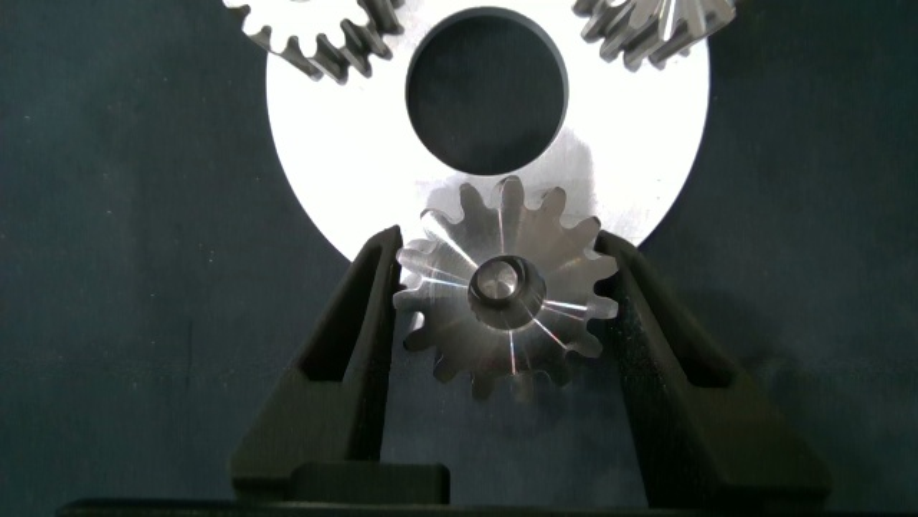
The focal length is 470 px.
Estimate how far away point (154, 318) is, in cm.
16.3
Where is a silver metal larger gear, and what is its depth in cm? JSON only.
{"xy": [508, 270], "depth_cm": 10.0}
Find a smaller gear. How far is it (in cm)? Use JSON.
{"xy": [323, 33], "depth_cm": 11.8}
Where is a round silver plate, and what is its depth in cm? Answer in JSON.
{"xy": [367, 177], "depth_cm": 14.9}
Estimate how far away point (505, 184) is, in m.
0.099
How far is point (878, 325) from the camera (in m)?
0.164
